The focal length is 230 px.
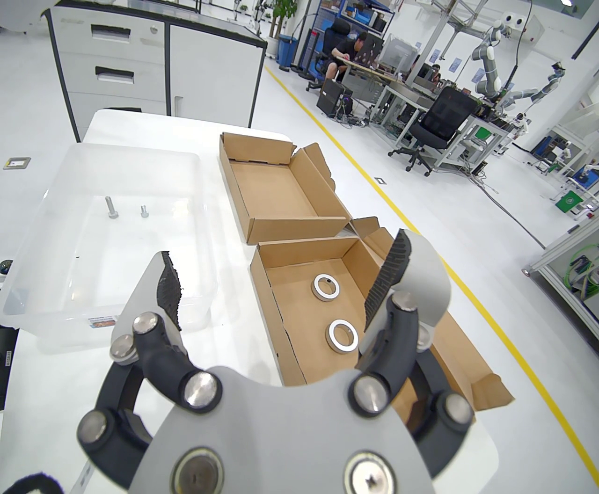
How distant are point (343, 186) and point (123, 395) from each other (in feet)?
7.44

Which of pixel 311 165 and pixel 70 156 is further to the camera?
pixel 311 165

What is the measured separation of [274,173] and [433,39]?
16.336 feet

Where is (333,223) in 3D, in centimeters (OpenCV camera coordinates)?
(9.7, -3.1, 47.5)

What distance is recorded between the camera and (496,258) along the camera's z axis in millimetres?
2178

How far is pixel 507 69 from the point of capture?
301.8cm

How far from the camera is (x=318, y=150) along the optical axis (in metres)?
0.69

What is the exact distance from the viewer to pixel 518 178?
431.0 centimetres

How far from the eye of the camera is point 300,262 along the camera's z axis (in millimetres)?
434

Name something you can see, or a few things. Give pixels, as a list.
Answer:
- clear plastic bin [42,235]

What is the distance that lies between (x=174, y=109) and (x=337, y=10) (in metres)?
4.90

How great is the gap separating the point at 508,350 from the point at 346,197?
1661mm

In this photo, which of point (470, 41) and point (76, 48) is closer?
point (76, 48)

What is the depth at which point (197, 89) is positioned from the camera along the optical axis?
924 millimetres

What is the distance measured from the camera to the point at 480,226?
2.53m

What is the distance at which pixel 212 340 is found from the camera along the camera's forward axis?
305 mm

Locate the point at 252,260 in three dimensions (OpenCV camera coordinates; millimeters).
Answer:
(-61, 37, 380)

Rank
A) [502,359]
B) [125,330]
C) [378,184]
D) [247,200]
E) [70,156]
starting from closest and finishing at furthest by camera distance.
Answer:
[125,330] → [70,156] → [247,200] → [502,359] → [378,184]
